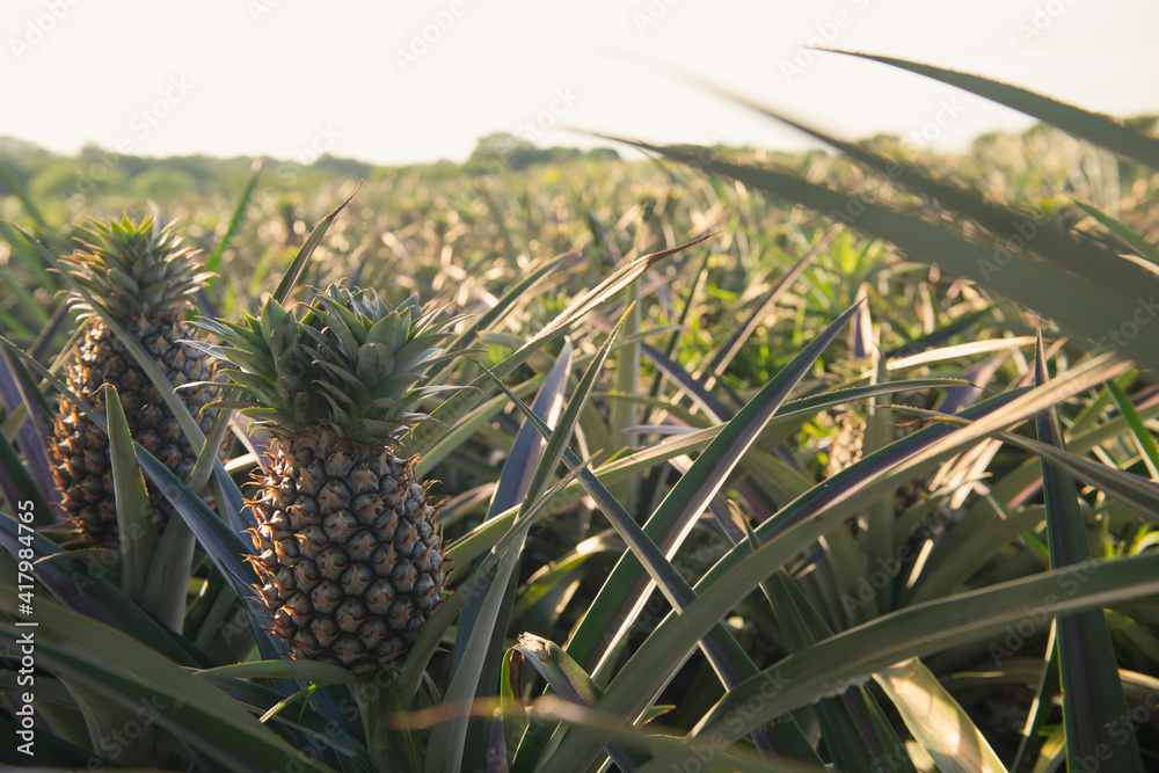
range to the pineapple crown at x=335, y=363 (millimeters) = 496
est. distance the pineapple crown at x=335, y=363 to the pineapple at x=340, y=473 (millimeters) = 73
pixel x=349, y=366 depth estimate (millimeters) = 503
